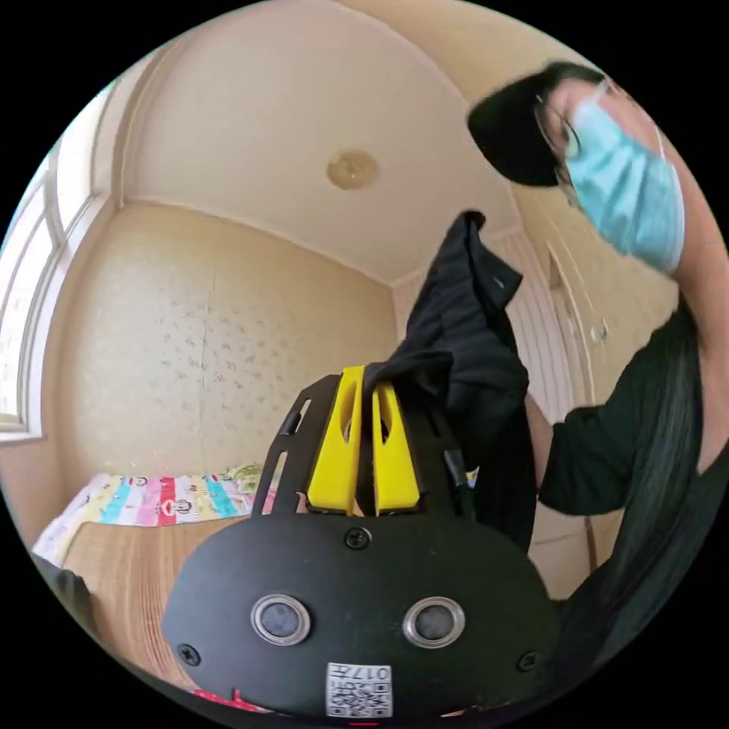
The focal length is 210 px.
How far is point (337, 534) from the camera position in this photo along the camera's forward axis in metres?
0.046

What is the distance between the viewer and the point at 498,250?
2012mm

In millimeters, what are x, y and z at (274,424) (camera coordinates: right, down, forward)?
(-757, 426, 1625)

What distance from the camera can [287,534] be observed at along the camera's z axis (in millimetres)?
45

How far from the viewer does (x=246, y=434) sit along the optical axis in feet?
4.768

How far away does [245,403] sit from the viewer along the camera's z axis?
1.491 metres

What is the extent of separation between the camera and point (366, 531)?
0.047 metres

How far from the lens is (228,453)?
4.340ft

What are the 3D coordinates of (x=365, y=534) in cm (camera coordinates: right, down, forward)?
(-0.1, 4.3, 4.7)

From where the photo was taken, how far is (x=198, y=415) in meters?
1.219

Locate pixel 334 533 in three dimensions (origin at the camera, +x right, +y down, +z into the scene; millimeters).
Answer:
(-9, 42, 46)

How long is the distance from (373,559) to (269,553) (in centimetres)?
2.7

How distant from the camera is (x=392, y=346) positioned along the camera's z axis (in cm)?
282.6
